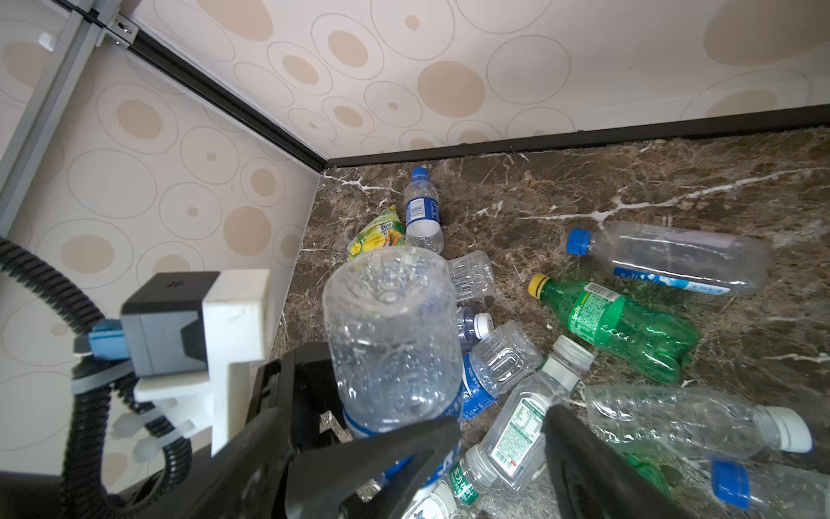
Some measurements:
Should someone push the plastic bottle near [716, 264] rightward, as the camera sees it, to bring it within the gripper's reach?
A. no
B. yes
A
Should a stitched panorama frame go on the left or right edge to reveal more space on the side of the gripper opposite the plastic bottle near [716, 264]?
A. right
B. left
B
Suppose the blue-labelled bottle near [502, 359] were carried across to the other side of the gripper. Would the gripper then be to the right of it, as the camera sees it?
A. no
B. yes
B
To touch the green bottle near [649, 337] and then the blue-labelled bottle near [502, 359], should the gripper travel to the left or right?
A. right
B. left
B
